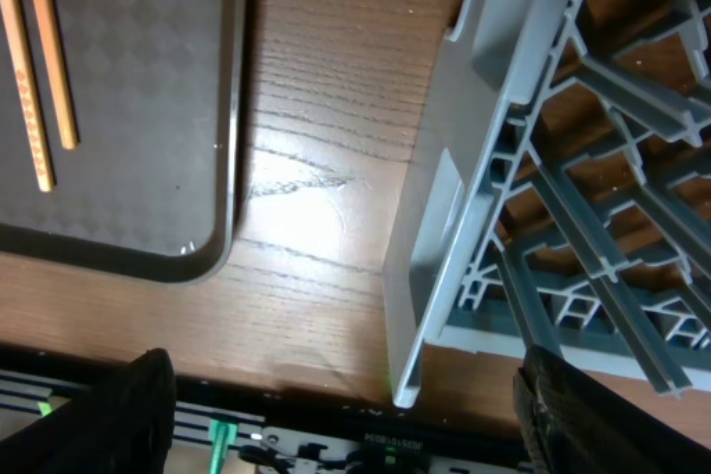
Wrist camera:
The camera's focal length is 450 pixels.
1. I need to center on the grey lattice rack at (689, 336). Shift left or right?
right
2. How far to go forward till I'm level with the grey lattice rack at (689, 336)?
approximately 14.3 cm
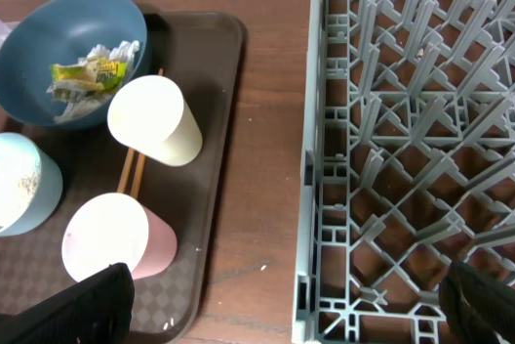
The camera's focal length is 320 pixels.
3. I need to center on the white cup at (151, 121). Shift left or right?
left
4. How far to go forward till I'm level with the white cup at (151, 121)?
approximately 21.7 cm
